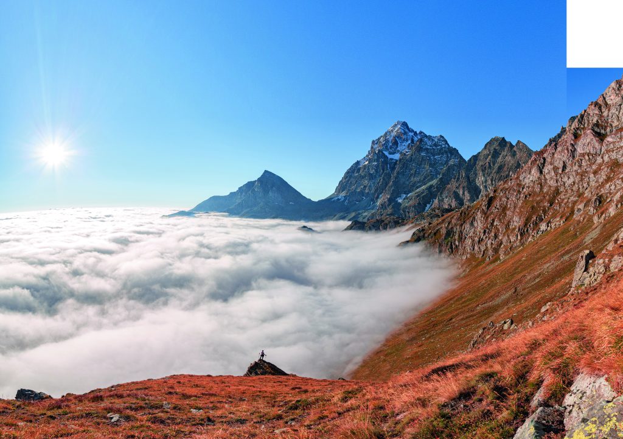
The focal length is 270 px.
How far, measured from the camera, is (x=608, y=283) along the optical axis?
118 ft

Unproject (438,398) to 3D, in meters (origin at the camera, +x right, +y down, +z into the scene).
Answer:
(4.48, 6.32, 9.59)

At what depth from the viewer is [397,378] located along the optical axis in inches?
659

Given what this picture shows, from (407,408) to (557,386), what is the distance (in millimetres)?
5123

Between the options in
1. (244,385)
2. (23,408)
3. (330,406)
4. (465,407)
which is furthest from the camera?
(244,385)

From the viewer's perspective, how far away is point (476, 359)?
12969 mm

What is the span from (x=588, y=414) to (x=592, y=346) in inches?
134

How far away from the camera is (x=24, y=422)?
797 inches

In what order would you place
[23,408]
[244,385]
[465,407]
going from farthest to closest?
1. [244,385]
2. [23,408]
3. [465,407]

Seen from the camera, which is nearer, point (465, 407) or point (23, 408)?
point (465, 407)

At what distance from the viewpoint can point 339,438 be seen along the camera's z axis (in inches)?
361

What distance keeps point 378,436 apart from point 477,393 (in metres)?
3.60

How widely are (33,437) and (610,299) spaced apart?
29690mm

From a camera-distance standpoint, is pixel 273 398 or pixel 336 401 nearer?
pixel 336 401

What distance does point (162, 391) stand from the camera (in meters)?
34.2

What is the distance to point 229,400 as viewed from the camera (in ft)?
99.8

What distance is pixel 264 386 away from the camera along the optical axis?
39844 mm

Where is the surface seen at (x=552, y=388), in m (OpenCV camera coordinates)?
(6.49, 4.55, 7.30)

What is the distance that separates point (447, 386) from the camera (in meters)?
9.80

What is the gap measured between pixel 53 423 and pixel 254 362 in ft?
182

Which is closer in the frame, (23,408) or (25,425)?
(25,425)

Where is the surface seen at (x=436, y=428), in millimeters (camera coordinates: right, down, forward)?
(3743, 6248, 8125)

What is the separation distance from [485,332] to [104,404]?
7325cm
